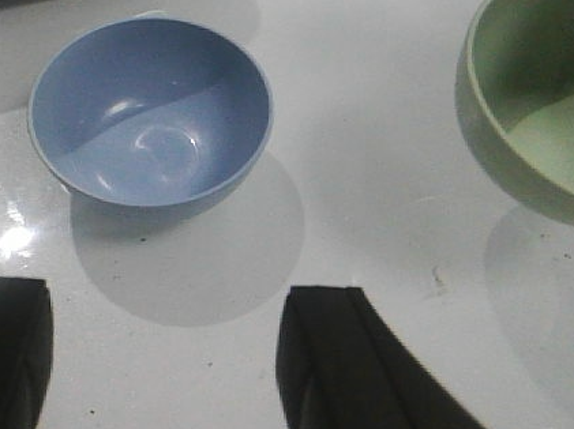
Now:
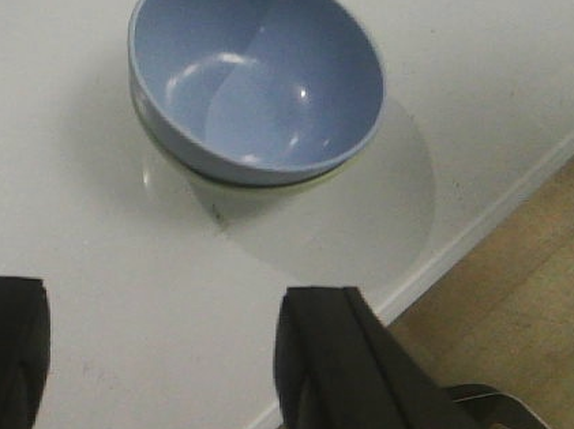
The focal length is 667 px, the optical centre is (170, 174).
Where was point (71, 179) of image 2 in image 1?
[299, 195]
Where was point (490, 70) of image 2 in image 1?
out of view
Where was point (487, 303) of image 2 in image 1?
out of view
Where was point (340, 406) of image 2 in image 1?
on the gripper
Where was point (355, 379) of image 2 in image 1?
on the gripper
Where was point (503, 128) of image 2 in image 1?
out of view
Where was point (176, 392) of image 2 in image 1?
out of view
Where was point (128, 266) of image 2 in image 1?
hidden
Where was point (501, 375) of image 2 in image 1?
out of view
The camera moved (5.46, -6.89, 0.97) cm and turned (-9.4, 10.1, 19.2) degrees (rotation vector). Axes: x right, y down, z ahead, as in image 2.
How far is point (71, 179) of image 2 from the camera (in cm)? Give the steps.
In image 1: (299, 195)
Lens distortion: small
With the camera's turn undone = (299, 195) rotated by (9.4, -10.1, -19.2) degrees = (164, 63)
Shift in y = 63 − 179 = -116 px
Pixels from centre = 63 − 174 = -111 px
Depth = (focal length × move down − pixels from centre × move ahead) / shift = (667 × (-6.89) − (-111) × 0.97) / (-116) = (-4595.63 − (-107.67)) / (-116) = -4487.96 / (-116) = 38.7 cm
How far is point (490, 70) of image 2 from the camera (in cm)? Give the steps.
In image 1: out of view, so can't triangulate
Depth ≈ 41.2 cm
